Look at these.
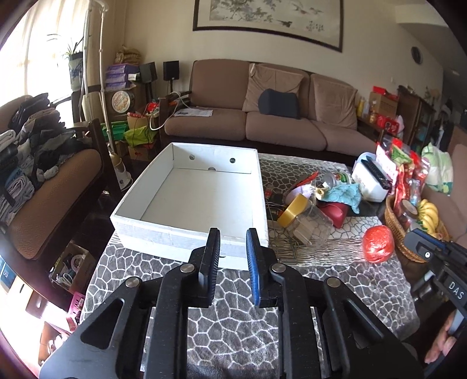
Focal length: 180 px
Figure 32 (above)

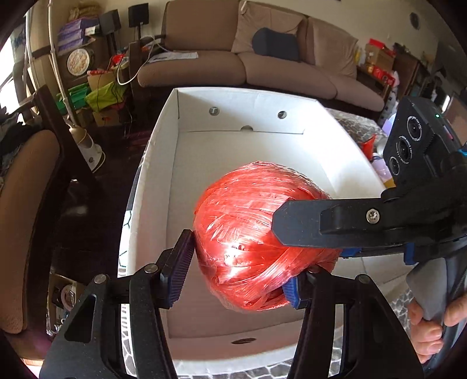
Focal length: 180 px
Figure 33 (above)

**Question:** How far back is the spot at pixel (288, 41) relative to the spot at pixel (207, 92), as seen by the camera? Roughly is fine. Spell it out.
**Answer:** sixty-five centimetres

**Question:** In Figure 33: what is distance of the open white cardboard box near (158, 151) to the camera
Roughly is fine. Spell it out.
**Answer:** twenty-one centimetres

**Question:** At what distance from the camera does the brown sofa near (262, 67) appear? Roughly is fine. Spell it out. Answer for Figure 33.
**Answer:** eighty-seven centimetres

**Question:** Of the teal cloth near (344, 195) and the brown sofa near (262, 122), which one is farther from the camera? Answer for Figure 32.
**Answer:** the brown sofa

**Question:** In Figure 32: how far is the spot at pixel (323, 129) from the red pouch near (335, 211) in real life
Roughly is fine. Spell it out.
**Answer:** one hundred fourteen centimetres

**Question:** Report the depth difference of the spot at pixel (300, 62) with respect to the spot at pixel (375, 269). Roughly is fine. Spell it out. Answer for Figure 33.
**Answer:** eighty-six centimetres

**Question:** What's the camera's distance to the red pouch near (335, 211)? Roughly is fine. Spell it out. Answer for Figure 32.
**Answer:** forty-four centimetres

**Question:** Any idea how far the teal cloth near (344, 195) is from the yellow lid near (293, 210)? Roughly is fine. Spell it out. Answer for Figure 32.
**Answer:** twenty centimetres

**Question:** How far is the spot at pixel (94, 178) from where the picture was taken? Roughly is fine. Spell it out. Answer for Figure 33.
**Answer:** seventy centimetres

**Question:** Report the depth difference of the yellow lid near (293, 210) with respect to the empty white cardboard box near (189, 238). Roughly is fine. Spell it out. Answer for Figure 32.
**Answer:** nine centimetres

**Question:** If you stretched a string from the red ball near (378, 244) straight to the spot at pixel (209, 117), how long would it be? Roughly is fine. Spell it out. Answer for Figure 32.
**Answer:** one hundred thirty centimetres

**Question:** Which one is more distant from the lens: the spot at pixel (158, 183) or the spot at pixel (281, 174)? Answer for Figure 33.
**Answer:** the spot at pixel (158, 183)

